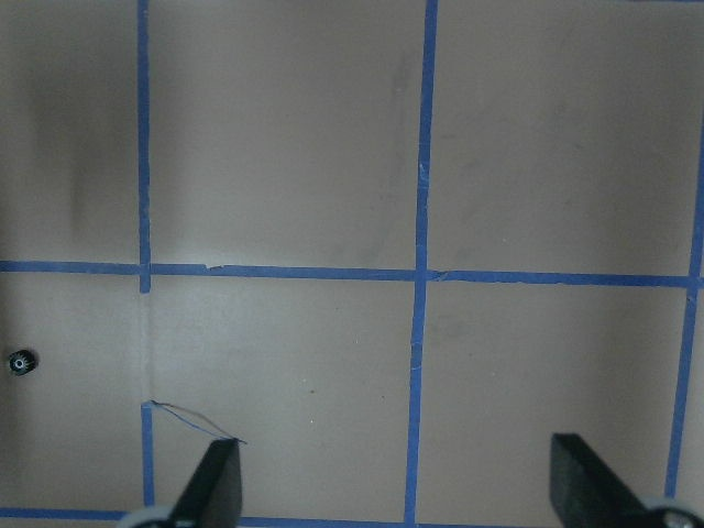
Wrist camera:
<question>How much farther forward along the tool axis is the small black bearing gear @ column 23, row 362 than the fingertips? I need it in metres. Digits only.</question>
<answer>0.297</answer>
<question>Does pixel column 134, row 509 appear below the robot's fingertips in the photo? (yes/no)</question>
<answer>yes</answer>
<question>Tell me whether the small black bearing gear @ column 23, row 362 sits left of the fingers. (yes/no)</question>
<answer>yes</answer>
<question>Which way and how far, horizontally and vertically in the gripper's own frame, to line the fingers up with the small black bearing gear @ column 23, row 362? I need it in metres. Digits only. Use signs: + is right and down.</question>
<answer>(-0.313, 0.065)</answer>
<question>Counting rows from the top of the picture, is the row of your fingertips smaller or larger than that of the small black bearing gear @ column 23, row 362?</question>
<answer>larger</answer>
